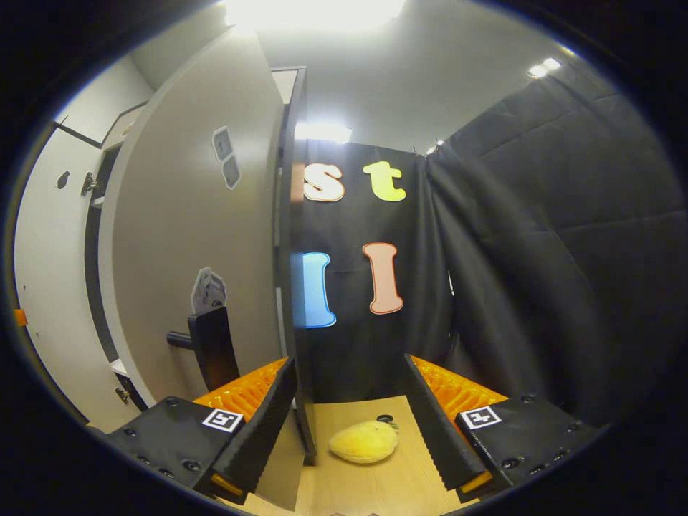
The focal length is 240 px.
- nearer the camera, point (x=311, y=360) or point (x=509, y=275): point (x=509, y=275)
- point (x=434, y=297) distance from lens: 96 cm
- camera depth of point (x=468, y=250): 85 cm
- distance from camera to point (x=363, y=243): 92 cm
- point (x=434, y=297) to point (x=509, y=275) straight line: 39 cm
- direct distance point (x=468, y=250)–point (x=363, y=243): 44 cm
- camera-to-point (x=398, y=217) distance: 101 cm
